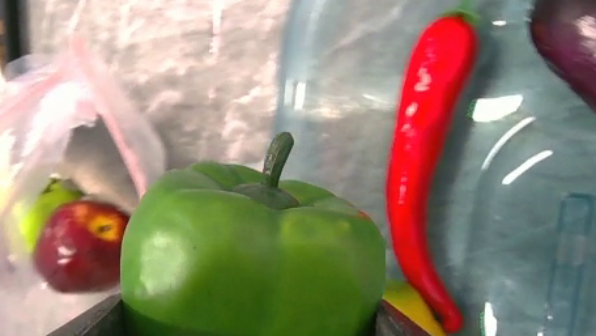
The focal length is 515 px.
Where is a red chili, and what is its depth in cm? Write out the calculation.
Position in the image: (425, 156)
Opposite edges: (421, 295), (436, 20)
Size in the image = √((436 - 421)² + (295 - 20)²) = 275 px
True size ≈ 14.0 cm
Distance from the camera = focal length · true size / size in the image = 515 · 14.0 / 275 = 26.2 cm
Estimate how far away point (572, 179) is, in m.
0.243
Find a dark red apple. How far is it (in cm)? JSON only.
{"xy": [81, 245], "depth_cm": 38.5}
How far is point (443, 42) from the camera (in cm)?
24.5
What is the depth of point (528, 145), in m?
0.254
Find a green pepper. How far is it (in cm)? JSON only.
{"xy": [252, 259], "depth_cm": 11.9}
